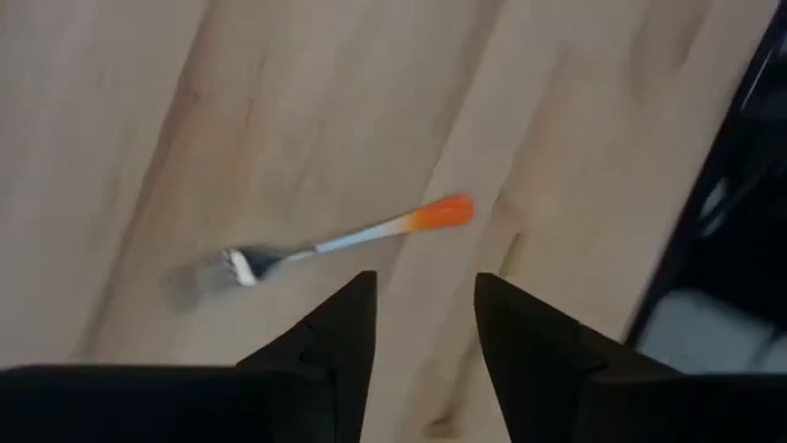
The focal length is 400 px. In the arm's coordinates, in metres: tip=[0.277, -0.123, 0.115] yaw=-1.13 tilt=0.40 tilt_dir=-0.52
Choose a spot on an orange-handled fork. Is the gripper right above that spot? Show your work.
Orange-handled fork: at (332, 241)
Going straight down, the gripper lands at: (343, 232)
Offset right in the image ~ -0.006 m
Offset up in the image ~ -0.005 m
Image right, in the arm's axes = (cos(yaw), sin(yaw)) = (cos(-1.13), sin(-1.13)) = (0.427, -0.904)
Image up, in the arm's axes = (-sin(yaw), cos(yaw)) = (0.904, 0.427)
Move = offset right * image right + offset up * image up = -0.006 * (0.427, -0.904) + (-0.005) * (0.904, 0.427) = (-0.007, 0.003) m
Goal = tip + move = (0.277, -0.123) + (-0.007, 0.003) = (0.270, -0.120) m
Length of the move = sqrt((-0.007)**2 + 0.003**2) = 0.008 m
Lined up (within 0.02 m)? 0.008 < 0.02, so yes
